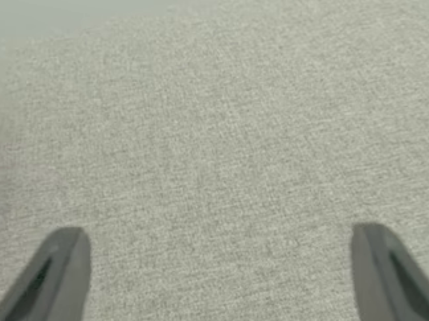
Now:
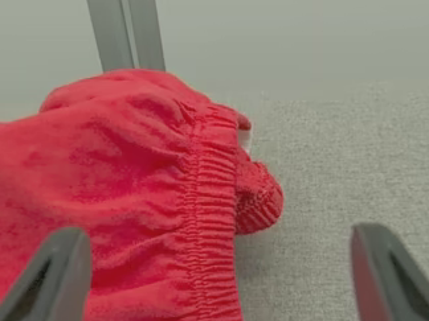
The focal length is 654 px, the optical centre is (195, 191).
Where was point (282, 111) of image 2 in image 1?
[14, 54]
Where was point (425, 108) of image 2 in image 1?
[155, 30]
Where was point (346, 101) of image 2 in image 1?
[80, 34]
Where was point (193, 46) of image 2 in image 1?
out of view
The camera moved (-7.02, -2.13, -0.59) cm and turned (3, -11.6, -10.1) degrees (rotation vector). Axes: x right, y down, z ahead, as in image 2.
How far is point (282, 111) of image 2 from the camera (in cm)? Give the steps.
Same point in image 1: (14, 54)
Lens distortion: small
Without the rotation = (14, 54) rotated by (-3, 11.6, 10.1) degrees = (174, 76)
Shift in x = 174 - 282 = -108 px
Pixels from centre = 174 - 195 = -21 px
Depth = (focal length * move right - pixels from centre * move ahead) / shift = (654 * (-7.02) - (-21) * (-0.59)) / (-108) = (-4591.08 - 12.39) / (-108) = -4603.47 / (-108) = 42.6 cm
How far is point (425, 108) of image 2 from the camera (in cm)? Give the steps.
Same point in image 1: (155, 30)
Lens distortion: small
Without the rotation = (155, 30) rotated by (-3, 11.6, 10.1) degrees = (313, 71)
Shift in x = 313 - 425 = -112 px
Pixels from centre = 313 - 195 = 118 px
Depth = (focal length * move right - pixels from centre * move ahead) / shift = (654 * (-7.02) - 118 * (-0.59)) / (-112) = (-4591.08 - (-69.62)) / (-112) = -4521.46 / (-112) = 40.4 cm
